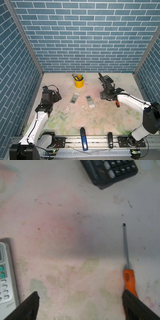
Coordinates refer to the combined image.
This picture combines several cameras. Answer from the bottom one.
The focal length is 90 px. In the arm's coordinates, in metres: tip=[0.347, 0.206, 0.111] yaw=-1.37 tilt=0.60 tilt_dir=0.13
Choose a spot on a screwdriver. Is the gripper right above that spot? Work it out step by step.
Screwdriver: pixel (129, 277)
Spot straight below the gripper: (76, 275)
Offset right in the picture ≈ 0.109 m
Offset up in the picture ≈ -0.004 m
Picture right, in the arm's axes = (cos(yaw), sin(yaw)) = (cos(-1.37), sin(-1.37)) = (0.199, -0.980)
Picture up, in the arm's axes = (-sin(yaw), cos(yaw)) = (0.980, 0.199)
Move = offset right × picture right + offset up × picture up = 0.109 × (0.199, -0.980) + (-0.004) × (0.980, 0.199) = (0.018, -0.108) m
Goal = tip + move = (0.347, 0.206) + (0.018, -0.108) = (0.365, 0.098) m
Length of the move = √(0.018² + (-0.108)²) = 0.109 m
Lined up (within 0.02 m)? 0.109 ≥ 0.02, so no
